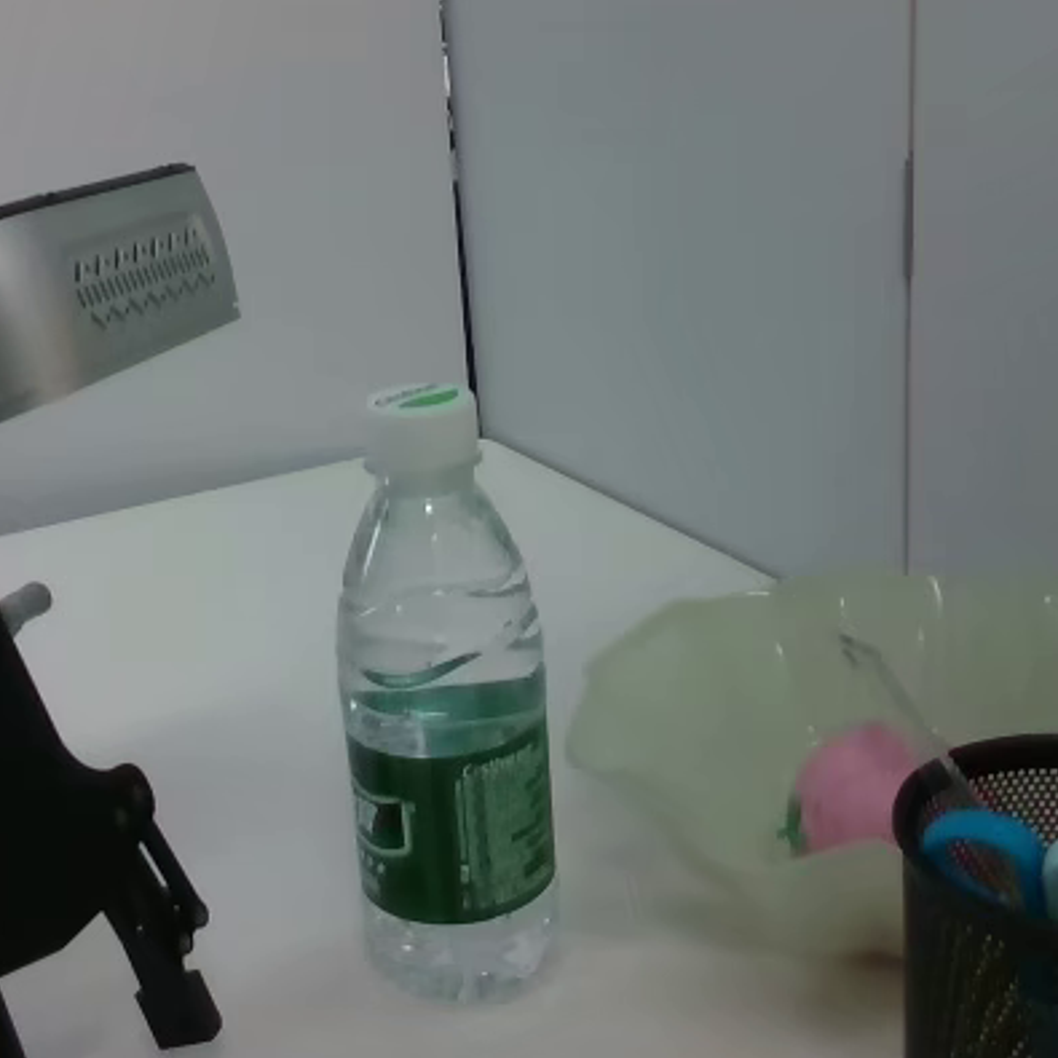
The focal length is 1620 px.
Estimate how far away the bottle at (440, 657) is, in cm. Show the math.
Real span: about 18.1 cm
Endpoints: (421, 385), (465, 1000)
Span in the image = sqrt((465 - 421)^2 + (1000 - 385)^2) = 617 px
Distance from the camera = focal length * real span / span in the image = 1620 * 18.1 / 617 = 47.5 cm
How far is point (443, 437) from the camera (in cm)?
43.2
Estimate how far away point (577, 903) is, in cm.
52.0
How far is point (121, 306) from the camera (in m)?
0.389
